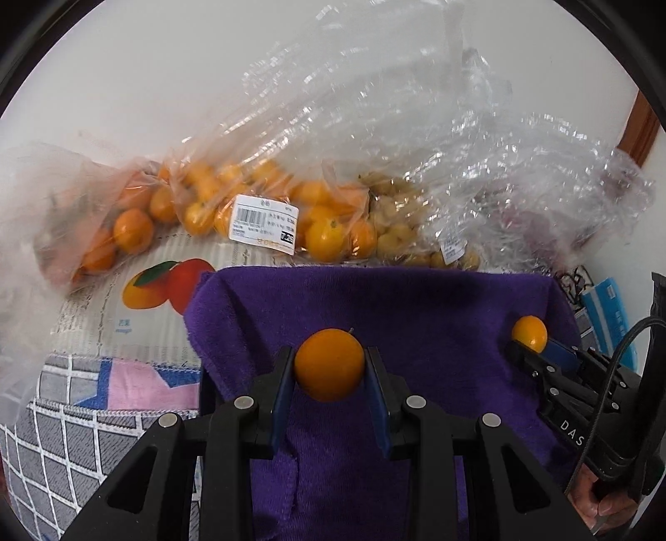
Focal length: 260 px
The surface at column 460, row 385 further away than the surface at column 362, row 439?
a: No
b: Yes
-> b: Yes
Is the surface at column 152, row 383 or is the surface at column 429, row 368 the farther one from the camera?
a: the surface at column 429, row 368
b: the surface at column 152, row 383
-> a: the surface at column 429, row 368
Which of the surface at column 548, row 291 and the surface at column 440, row 102 is at the front, depth-wise?
a: the surface at column 440, row 102
b: the surface at column 548, row 291
-> a: the surface at column 440, row 102
The surface at column 404, row 244 — depth?
a: 198 mm
b: 124 mm
-> a: 198 mm
